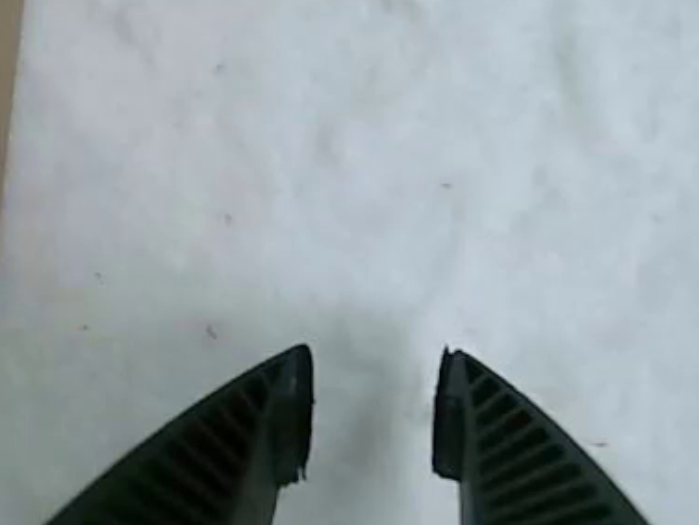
Query: What's the z-distance of the spot at pixel x=329, y=307 from the camera, in centimeters? A rough figure will do.
Result: 19
Query: For this image, determine the depth of the spot at pixel x=399, y=188. Measure in centimeters. A rough figure will do.
Result: 20
Query: How much distance separates the camera from the spot at pixel x=514, y=442, in centimeters? A rough figure will do.
Result: 11
Query: Quick one: depth of the spot at pixel x=392, y=355, in centimeters? A rough figure will do.
Result: 19
